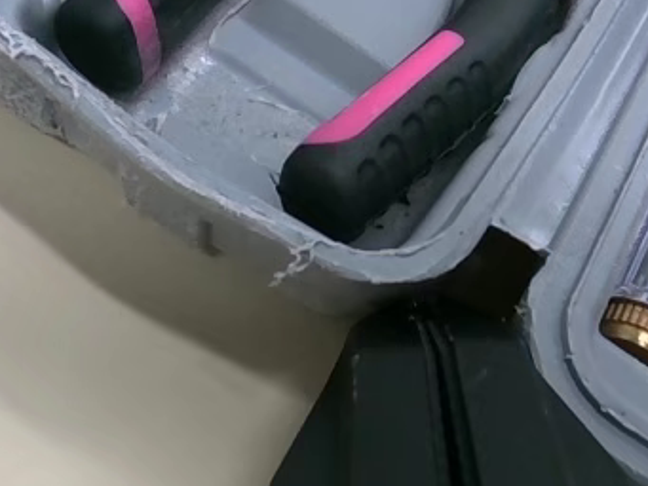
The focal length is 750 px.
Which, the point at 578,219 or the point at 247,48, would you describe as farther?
the point at 247,48

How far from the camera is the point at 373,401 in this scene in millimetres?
67

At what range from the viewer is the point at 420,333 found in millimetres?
76

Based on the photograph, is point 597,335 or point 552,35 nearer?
point 597,335

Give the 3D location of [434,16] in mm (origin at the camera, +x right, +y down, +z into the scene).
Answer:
(17, -34, 113)

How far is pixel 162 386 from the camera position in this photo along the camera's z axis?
0.09 meters

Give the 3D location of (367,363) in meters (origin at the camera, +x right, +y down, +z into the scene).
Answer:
(0.004, 0.012, 0.072)

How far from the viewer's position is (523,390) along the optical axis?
2.70 inches

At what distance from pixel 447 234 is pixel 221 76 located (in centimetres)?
4.3

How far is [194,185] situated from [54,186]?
3.2 cm

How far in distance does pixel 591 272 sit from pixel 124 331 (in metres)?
0.06

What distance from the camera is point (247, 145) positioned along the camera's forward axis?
10.1 cm

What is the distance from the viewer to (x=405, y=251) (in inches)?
3.09

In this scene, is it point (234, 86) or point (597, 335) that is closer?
point (597, 335)

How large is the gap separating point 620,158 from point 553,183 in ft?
0.04

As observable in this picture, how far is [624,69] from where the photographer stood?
0.10m

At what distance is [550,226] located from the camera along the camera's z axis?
0.08 meters

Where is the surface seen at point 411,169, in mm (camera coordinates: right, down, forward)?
(10, -9, 90)

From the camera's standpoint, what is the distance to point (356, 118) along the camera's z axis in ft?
0.29

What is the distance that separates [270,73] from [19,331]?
0.157 feet
